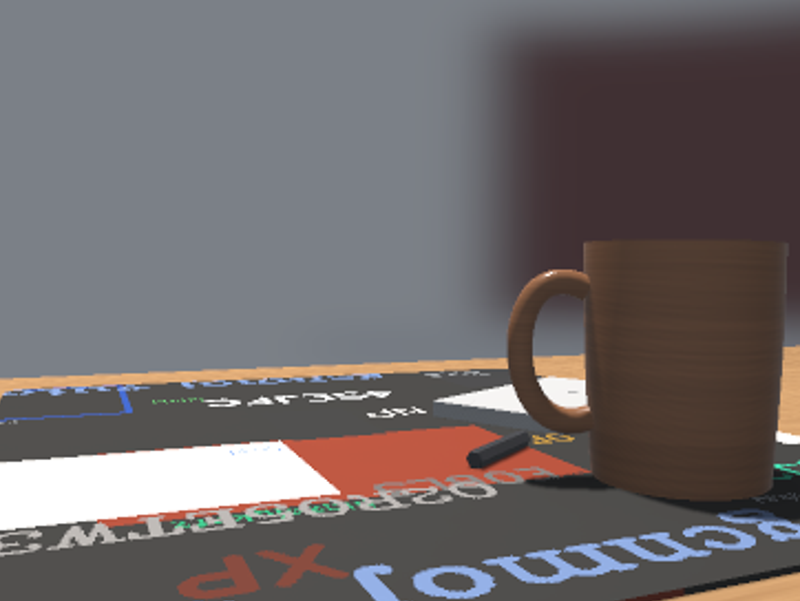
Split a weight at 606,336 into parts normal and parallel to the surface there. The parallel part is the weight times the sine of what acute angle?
88°
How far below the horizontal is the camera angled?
2°
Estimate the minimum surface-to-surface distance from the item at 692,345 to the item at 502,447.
3 centimeters
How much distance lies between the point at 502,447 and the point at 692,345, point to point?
10 centimeters
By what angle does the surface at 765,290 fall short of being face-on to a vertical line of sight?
89°
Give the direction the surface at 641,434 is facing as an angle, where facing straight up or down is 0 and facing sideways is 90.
86°
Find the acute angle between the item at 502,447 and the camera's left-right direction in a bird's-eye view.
58°
